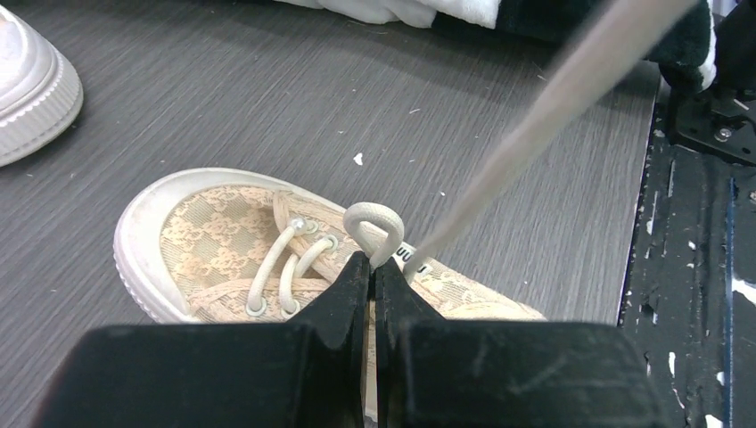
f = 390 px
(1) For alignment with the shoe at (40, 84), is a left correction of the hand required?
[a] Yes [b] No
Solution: a
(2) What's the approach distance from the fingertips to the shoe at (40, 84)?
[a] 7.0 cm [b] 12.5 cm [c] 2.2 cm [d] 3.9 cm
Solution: b
